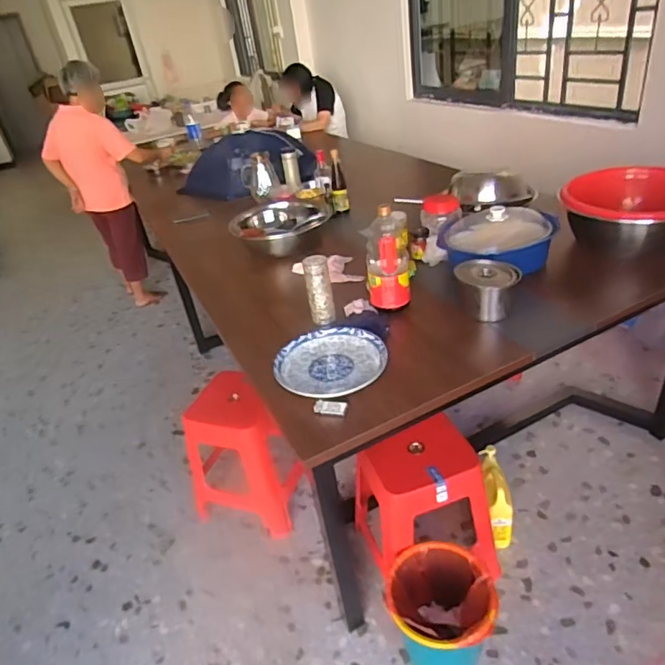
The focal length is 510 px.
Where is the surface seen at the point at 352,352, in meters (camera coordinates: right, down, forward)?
(0.050, 0.049, 1.259)

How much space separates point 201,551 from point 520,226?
1.477m

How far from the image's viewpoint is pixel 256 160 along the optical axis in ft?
7.432

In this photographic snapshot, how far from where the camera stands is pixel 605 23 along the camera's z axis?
2.324 m

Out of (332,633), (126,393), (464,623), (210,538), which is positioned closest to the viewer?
(464,623)

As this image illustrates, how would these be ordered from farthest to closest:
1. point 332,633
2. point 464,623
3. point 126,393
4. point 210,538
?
1. point 126,393
2. point 210,538
3. point 332,633
4. point 464,623

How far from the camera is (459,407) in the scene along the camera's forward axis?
6.936 feet

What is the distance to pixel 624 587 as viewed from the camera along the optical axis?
1.438 meters

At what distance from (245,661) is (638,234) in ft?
5.365

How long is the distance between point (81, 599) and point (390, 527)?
1055 mm

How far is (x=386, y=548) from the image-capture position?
1347mm

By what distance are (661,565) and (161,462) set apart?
5.846ft

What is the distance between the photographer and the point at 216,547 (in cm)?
175.2

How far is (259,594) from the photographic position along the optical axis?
5.138 feet

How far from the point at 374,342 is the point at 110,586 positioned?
121.7 cm

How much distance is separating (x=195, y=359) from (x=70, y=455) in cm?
72.5

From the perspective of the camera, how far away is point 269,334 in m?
1.352

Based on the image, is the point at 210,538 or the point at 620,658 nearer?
the point at 620,658

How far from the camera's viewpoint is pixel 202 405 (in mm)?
1652

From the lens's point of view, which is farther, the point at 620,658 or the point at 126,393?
the point at 126,393

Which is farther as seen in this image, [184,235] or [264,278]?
[184,235]

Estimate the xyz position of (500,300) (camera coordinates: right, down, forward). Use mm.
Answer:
(426, -81, 1298)

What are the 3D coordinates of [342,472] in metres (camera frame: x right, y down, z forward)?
(0.038, 0.515, 1.882)
